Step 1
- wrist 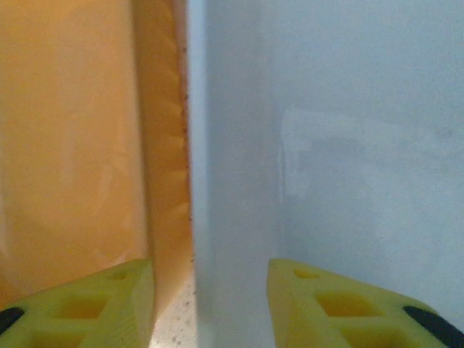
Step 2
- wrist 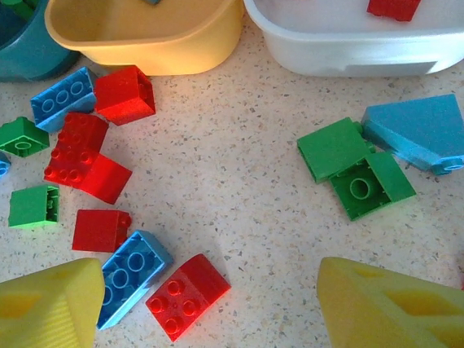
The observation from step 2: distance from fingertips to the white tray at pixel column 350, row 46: 159 mm
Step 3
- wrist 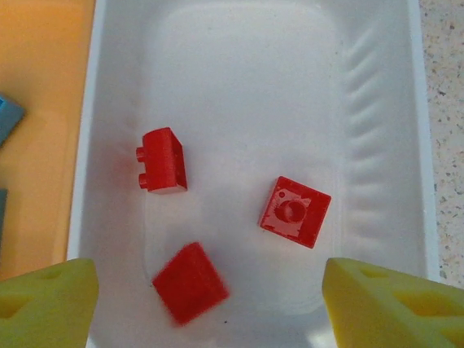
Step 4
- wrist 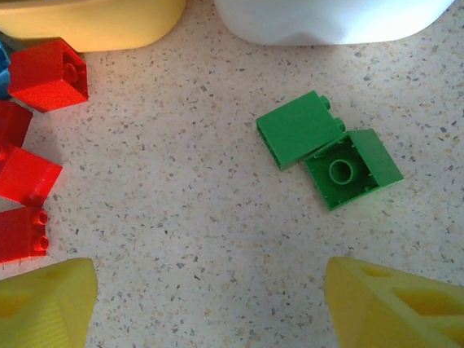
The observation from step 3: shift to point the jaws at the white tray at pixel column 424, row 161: right 98 mm / up 7 mm
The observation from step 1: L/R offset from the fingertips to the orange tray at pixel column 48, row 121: left 97 mm
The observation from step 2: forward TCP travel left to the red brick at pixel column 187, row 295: 76 mm
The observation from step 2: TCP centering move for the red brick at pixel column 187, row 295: left 13 mm / down 100 mm
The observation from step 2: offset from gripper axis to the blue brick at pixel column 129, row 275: left 54 mm / down 98 mm
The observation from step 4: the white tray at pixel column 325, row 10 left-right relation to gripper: right
